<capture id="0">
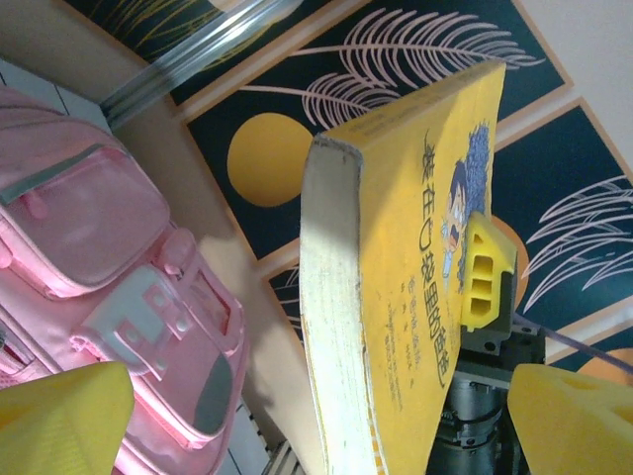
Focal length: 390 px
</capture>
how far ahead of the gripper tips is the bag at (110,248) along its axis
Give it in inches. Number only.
9.4

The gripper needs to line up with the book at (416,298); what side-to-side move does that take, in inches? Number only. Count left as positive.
-1.3

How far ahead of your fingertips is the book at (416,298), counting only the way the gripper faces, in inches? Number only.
1.8

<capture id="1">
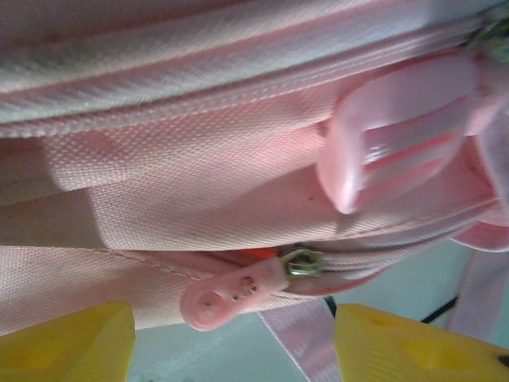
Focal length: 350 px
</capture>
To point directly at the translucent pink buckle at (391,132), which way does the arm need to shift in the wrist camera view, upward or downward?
up

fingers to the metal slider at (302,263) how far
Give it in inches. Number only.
1.0

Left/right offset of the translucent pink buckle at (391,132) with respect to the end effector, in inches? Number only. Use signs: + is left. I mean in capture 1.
-1.2

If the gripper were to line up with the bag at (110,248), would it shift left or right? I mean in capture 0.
left

